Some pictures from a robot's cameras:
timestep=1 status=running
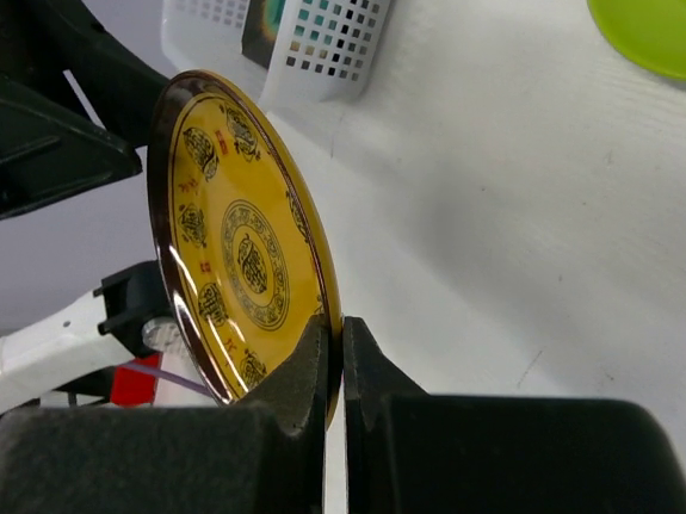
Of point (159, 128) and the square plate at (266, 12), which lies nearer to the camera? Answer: point (159, 128)
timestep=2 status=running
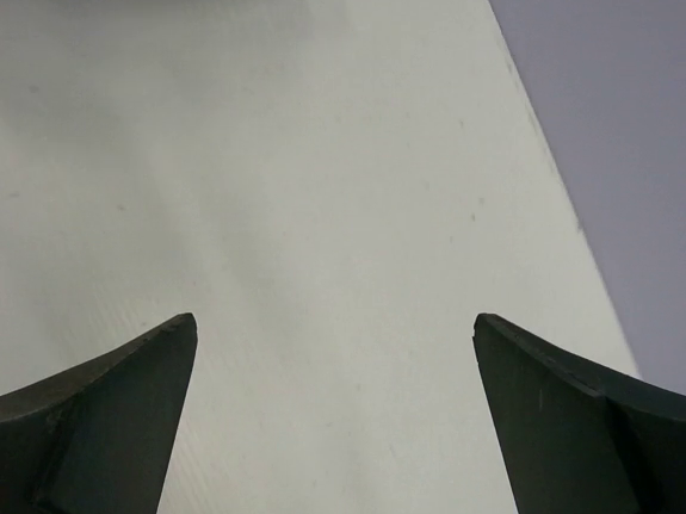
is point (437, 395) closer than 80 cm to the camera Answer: Yes.
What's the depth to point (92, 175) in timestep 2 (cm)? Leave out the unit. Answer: 29.1
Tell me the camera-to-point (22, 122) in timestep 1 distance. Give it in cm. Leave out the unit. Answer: 20.2
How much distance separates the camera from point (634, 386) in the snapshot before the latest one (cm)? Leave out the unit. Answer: 22.4
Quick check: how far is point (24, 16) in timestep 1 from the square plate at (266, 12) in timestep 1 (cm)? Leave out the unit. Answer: 29.2
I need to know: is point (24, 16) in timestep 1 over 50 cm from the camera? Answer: No.
